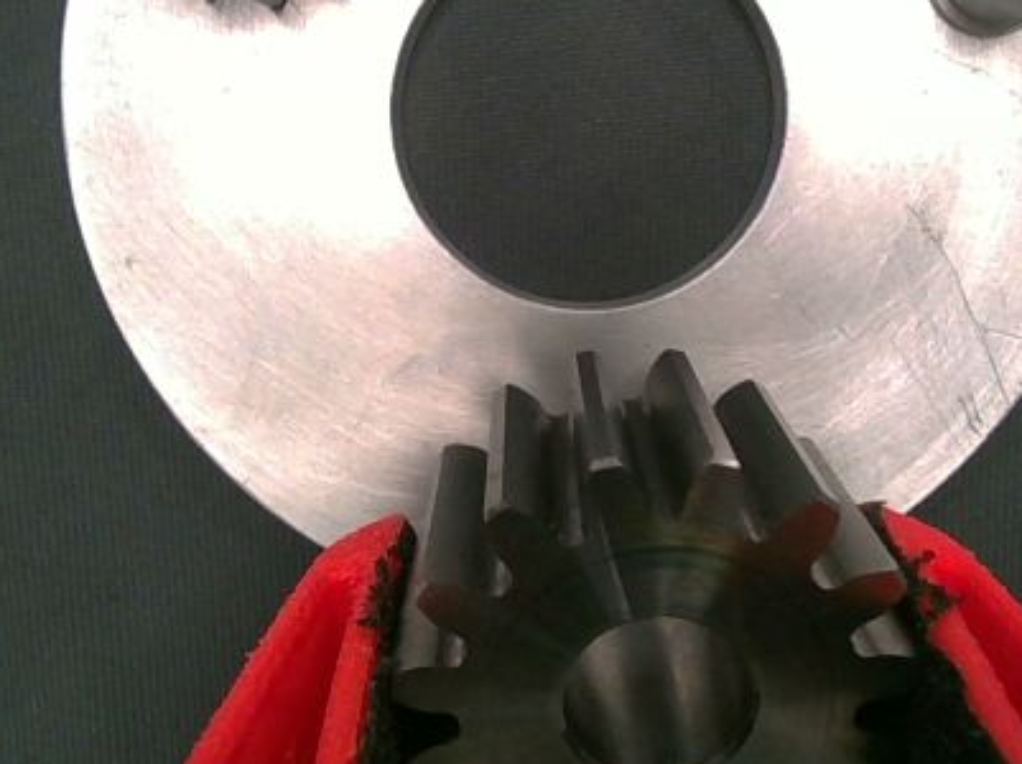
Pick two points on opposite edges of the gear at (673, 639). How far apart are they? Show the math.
Real size: about 3.9 cm
Edges: (413, 571), (889, 696)
Size in the image = sqrt((889 - 413)^2 + (696 - 571)^2) = 492 px
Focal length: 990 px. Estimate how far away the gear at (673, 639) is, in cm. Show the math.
Distance = focal length * real size / size in the image = 990 * 3.9 / 492 = 7.8 cm
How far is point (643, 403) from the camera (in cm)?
9.3
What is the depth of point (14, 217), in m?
0.135
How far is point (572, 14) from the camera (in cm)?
13.1
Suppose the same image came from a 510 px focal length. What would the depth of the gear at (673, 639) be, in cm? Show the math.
Distance = focal length * real size / size in the image = 510 * 3.9 / 492 = 4.0 cm
